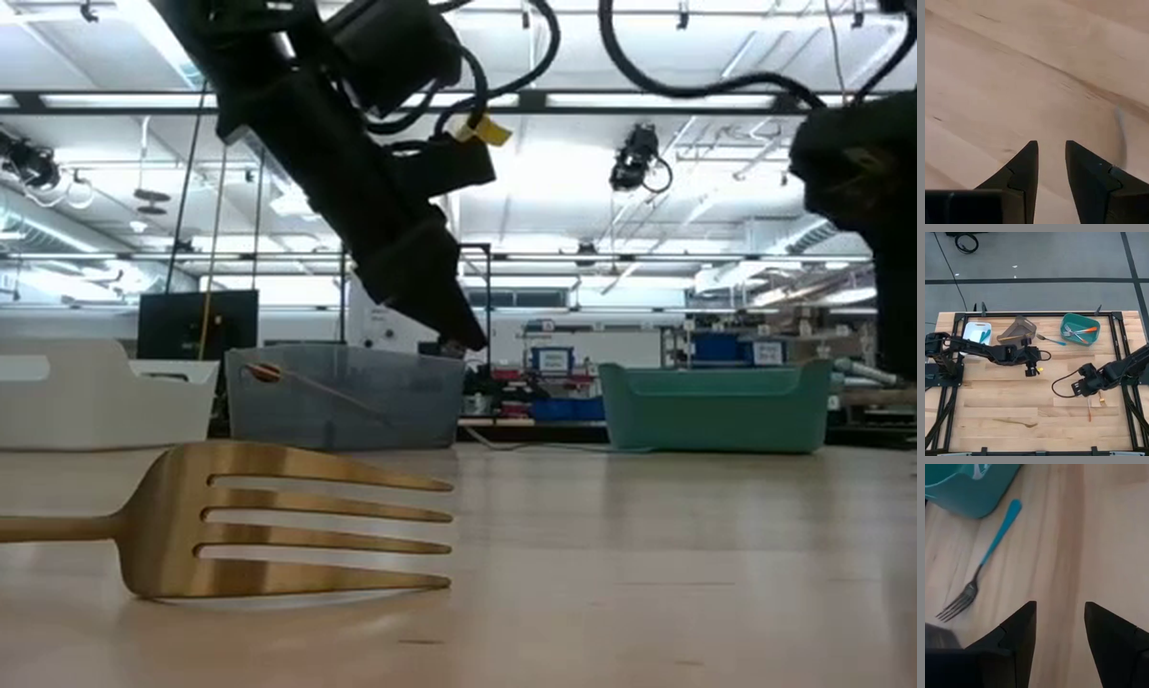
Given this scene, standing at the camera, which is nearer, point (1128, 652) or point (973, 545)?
point (1128, 652)

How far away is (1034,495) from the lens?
0.847 feet

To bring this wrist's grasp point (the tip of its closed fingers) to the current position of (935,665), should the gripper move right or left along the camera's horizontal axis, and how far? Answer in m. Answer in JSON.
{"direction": "left", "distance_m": 0.032}

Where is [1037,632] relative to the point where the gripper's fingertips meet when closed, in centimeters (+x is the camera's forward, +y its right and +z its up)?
(8.6, -1.4, -3.4)

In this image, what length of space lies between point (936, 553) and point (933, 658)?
11.47 inches

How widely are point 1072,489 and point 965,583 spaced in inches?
6.79

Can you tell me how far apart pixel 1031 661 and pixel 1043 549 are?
0.496ft

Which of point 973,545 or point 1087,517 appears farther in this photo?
point 973,545

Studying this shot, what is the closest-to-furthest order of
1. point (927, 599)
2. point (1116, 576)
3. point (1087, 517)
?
point (1116, 576) → point (1087, 517) → point (927, 599)

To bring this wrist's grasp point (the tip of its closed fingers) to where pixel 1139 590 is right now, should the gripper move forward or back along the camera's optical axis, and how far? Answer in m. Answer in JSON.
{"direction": "forward", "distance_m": 0.063}

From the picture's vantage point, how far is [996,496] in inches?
10.25

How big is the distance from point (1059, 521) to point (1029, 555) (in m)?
0.052

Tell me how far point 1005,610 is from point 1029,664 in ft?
0.444

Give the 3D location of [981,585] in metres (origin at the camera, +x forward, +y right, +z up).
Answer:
(0.242, -0.065, -0.011)

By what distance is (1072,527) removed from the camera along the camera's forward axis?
0.220 meters

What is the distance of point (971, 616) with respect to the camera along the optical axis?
0.759 ft

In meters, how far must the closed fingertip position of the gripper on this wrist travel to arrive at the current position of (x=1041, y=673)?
0.099

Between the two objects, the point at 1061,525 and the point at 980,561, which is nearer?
the point at 1061,525

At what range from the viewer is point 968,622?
9.06 inches

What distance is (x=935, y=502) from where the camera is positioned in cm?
25.6

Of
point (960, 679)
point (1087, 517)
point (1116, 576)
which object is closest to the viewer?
point (960, 679)

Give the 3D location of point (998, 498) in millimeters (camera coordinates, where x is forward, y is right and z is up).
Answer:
(267, -50, 102)

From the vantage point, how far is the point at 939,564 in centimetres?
28.3

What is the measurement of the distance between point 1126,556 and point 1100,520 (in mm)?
49

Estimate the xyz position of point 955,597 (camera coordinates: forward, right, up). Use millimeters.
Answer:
(251, -100, -26)

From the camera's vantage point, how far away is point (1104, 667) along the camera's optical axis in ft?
0.262

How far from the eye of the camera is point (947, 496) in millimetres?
227
